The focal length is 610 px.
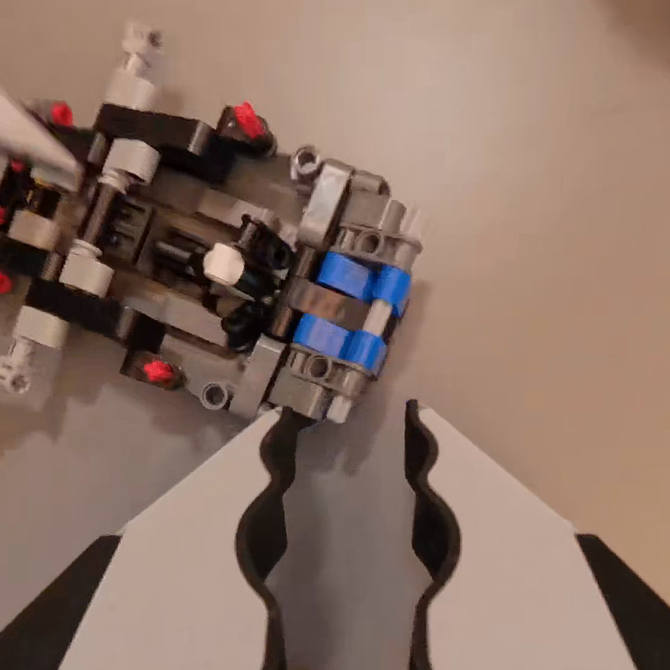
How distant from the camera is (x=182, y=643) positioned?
0.07 metres

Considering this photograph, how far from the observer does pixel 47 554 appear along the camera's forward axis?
17.6 cm

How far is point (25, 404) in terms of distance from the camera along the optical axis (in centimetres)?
18.7

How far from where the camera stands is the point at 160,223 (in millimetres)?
178

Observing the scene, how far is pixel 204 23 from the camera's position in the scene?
7.98 inches

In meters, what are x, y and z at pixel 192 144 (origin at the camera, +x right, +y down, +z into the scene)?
(-0.035, -0.043, 0.165)

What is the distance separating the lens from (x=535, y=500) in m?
0.10

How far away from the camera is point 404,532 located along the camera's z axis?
162mm

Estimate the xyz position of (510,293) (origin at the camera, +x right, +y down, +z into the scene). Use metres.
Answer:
(0.048, -0.008, 0.172)

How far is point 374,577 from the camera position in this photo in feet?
0.53

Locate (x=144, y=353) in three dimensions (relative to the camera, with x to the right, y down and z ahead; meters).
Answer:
(-0.051, 0.008, 0.170)

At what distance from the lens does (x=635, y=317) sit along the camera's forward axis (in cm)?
16.6
